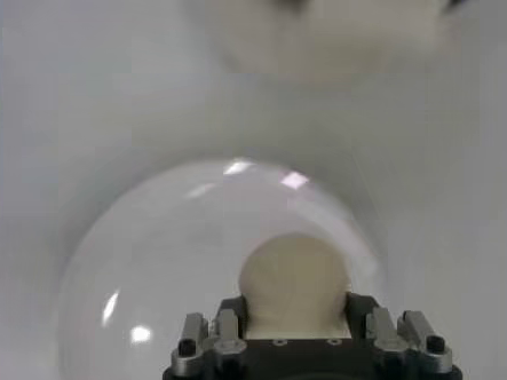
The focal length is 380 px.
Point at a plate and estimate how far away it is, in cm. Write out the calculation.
Pixel: (142, 298)
Edge pixels: (60, 346), (343, 206)
Size in the image = √((343 - 60)² + (346 - 206)²) = 316 px
Real size ≈ 29.1 cm
Depth = focal length × real size / size in the image = 380 × 29.1 / 316 = 35.0 cm
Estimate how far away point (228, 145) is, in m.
0.383
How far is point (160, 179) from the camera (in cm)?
34.8
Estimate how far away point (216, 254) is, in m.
0.373
